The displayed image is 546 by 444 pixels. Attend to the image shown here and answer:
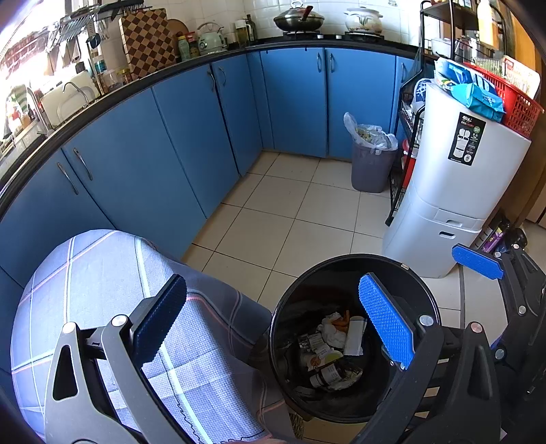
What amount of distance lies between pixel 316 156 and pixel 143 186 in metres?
1.12

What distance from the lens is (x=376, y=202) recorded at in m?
1.05

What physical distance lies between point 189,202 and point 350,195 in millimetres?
840

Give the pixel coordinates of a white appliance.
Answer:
(457, 191)

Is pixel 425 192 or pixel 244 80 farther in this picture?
pixel 244 80

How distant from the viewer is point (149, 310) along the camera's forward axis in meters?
0.07

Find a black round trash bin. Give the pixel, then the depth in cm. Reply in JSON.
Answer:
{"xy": [403, 270], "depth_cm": 24.2}

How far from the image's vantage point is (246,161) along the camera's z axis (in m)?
1.28

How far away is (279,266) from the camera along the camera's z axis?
2.883ft

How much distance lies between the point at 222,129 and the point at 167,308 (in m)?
1.05

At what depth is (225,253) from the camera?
0.95 meters

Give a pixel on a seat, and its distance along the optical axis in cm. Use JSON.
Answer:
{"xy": [102, 273], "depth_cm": 20.9}

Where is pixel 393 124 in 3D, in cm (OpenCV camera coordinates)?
(68.3, -53.7, 95.9)

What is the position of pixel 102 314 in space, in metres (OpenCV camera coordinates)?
(-0.199, 0.111, 0.167)

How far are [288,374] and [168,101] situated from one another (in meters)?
0.91

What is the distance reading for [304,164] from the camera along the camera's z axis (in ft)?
4.41

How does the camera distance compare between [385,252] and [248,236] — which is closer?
[385,252]

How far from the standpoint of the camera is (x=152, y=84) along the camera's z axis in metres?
0.54

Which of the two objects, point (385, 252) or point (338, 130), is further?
point (338, 130)

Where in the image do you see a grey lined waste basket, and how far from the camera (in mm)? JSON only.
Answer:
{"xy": [372, 164], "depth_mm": 956}

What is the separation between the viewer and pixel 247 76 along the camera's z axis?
1.02 metres
